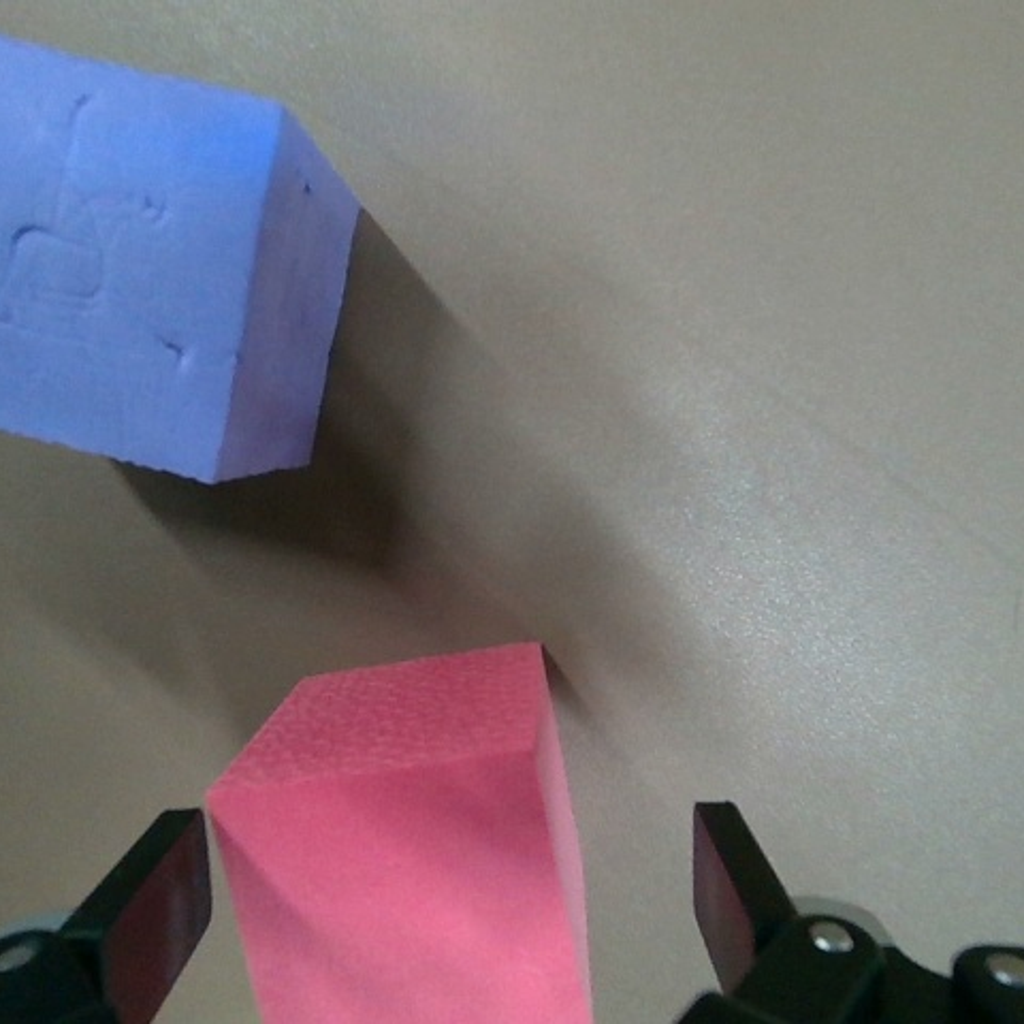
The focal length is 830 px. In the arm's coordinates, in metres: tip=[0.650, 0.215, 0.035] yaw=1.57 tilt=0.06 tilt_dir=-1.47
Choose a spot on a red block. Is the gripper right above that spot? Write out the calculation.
Red block: pixel (408, 852)
Going straight down, the gripper lands at: (454, 815)
Error right in the image ≈ -0.003 m
Error up in the image ≈ 0.008 m, after correcting for the viewing angle (in raw pixels, the point is below the landing spot)
Image right, in the arm's axes = (cos(yaw), sin(yaw)) = (cos(1.57), sin(1.57)) = (0.001, 1.000)
Image up, in the arm's axes = (-sin(yaw), cos(yaw)) = (-1.000, 0.001)
Move = error right × image right + error up × image up = -0.003 × (0.001, 1.000) + 0.008 × (-1.000, 0.001) = (-0.008, -0.003) m
Target = tip + move = (0.650, 0.215) + (-0.008, -0.003) = (0.642, 0.212) m
Length of the move = √((-0.008)² + (-0.003)²) = 0.009 m
Lined up (within 0.02 m)? 0.009 < 0.02, so yes
